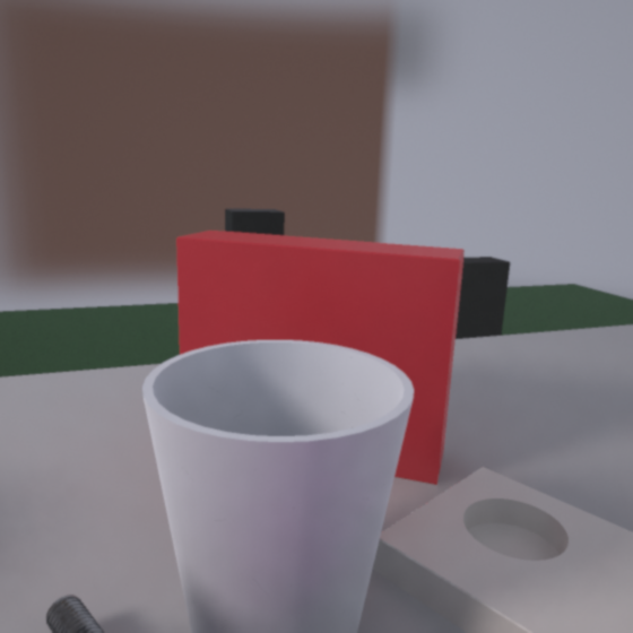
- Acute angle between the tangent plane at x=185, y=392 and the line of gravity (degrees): 8
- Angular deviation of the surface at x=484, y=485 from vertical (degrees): 90
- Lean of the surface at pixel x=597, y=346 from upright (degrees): 90
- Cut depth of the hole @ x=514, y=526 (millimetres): 13
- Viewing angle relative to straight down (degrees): 75
